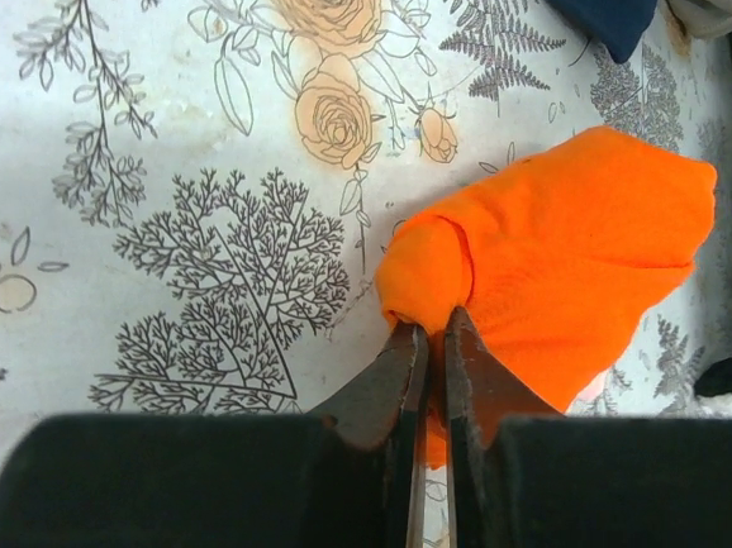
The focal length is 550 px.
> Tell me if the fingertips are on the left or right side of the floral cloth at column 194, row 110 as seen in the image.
Right
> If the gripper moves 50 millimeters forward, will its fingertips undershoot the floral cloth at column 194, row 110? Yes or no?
No
